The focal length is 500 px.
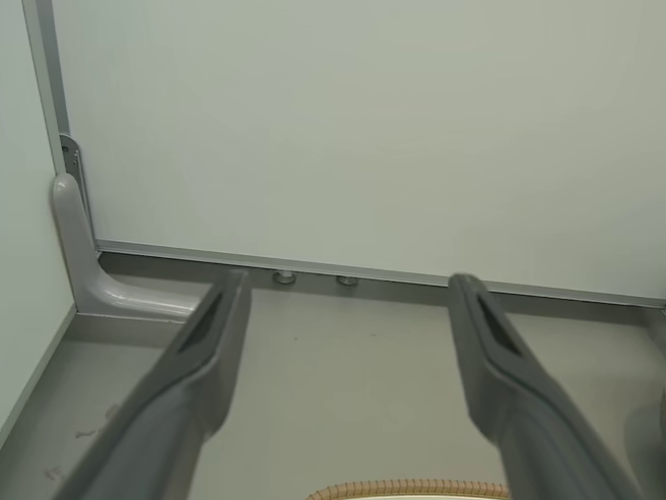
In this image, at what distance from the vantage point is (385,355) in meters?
0.74

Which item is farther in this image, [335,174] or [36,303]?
[335,174]

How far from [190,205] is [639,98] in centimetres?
61.0

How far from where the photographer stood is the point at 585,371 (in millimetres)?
773

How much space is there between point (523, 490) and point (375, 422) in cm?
60.6

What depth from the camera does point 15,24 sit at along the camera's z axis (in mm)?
421

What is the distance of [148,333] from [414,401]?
0.39 m

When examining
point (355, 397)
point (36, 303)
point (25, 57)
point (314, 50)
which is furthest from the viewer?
point (355, 397)

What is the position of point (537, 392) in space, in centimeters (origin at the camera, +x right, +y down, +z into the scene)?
(3.1, 2.2, 7.4)

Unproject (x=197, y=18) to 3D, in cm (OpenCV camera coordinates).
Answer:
(-15.0, -25.9, 55.3)

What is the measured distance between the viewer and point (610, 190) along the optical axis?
0.70 metres

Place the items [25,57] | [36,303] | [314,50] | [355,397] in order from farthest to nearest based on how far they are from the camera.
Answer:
[355,397] > [314,50] > [36,303] > [25,57]

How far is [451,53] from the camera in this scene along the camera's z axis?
0.59 meters

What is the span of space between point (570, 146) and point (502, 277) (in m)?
0.23

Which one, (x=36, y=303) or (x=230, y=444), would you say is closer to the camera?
(x=36, y=303)

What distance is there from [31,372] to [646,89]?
2.624 feet

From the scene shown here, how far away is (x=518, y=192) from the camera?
699 mm

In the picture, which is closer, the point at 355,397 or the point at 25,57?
the point at 25,57

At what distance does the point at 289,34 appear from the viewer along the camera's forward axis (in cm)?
56.7

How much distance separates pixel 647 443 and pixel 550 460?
2.541 feet

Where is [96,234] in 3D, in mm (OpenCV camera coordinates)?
(-340, -24, 716)

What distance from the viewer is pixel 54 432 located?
1.858 ft

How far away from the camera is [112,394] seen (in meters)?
0.62
